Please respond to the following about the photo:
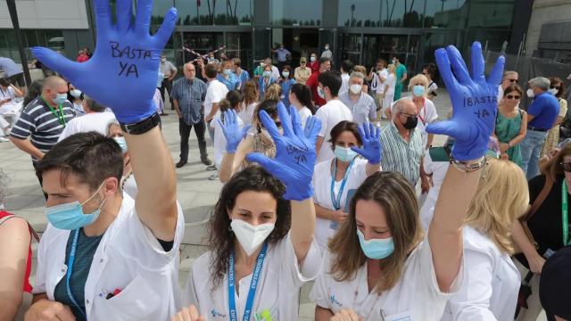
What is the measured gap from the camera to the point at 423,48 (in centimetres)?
1667

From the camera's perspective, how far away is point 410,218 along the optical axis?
176 cm

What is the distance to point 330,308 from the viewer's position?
1.84 m

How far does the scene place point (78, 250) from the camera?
5.84 ft

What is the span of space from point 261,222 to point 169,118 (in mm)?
10359

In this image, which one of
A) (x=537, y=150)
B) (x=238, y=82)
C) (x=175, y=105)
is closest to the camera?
(x=537, y=150)

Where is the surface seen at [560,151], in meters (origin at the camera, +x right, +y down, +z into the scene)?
(1.89, -0.06, 2.44)

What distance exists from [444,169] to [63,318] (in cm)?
262

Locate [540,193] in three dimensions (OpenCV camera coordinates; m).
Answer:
(1.79, 0.23, 2.50)

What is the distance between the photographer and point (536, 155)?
5.28 meters

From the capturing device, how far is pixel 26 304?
1.81 meters

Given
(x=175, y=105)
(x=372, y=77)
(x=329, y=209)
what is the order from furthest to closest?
(x=372, y=77) → (x=175, y=105) → (x=329, y=209)

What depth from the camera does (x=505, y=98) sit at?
4734 millimetres

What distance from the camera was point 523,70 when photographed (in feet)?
35.9

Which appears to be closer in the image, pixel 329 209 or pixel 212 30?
pixel 329 209

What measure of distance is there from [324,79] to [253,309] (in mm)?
3550

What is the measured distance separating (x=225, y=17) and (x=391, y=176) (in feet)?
57.2

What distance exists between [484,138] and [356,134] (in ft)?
5.96

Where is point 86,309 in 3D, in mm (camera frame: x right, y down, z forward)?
(-928, 695, 1658)

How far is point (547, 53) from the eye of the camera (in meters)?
14.7

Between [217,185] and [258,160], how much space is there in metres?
4.75

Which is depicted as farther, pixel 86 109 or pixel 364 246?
pixel 86 109

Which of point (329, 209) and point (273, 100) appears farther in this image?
point (273, 100)
